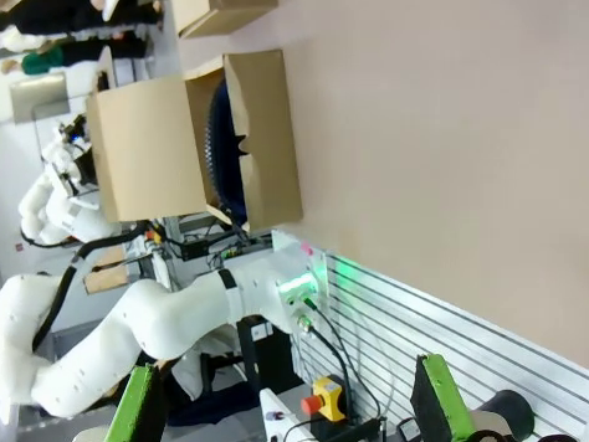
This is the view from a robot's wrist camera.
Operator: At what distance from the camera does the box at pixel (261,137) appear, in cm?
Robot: About 59 cm.
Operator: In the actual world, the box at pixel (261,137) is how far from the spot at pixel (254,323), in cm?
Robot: I'd say 192 cm.
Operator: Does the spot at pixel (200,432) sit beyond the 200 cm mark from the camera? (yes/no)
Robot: Yes
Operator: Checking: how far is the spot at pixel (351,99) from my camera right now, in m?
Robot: Depth: 0.48 m.
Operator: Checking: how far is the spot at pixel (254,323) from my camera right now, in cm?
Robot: Approximately 239 cm.
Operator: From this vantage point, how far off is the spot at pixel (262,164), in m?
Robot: 0.60 m, roughly.
